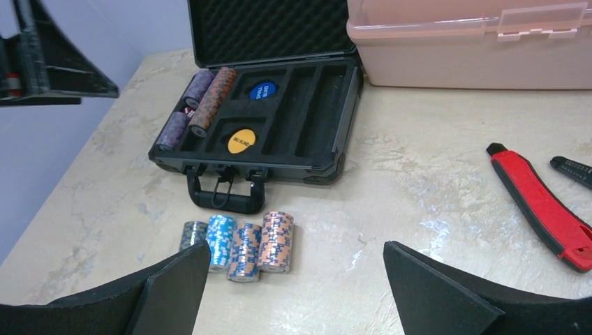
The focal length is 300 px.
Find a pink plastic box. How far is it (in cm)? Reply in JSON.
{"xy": [504, 45], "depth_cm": 34.4}
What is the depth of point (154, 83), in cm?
74.3
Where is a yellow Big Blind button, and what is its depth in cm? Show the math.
Position in the image: (241, 141)
Opposite edges: (227, 149), (253, 132)
Apparent size = sqrt((253 - 227)**2 + (149 - 132)**2) = 31 px
Actual size ~ 4.8 cm
Depth = focal length * actual size / apparent size = 300 * 4.8 / 31 = 46.5 cm
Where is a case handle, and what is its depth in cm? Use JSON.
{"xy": [214, 200], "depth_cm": 45.0}
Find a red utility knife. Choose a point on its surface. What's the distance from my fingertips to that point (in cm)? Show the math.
Where the fingertips would meet: pixel (296, 246), depth ~ 14.6 cm
Red utility knife: pixel (564, 232), depth ~ 28.7 cm
Forward = object depth - fingertip depth = 28.7 - 14.6 = 14.1 cm
Right of the fingertips ~ 25.4 cm
Down from the fingertips ~ 2.2 cm
Straight-line distance = sqrt(forward**2 + right**2 + down**2) = sqrt(14.1**2 + 25.4**2 + 2.2**2) = 29.1 cm
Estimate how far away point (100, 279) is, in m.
0.47
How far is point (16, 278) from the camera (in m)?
0.54
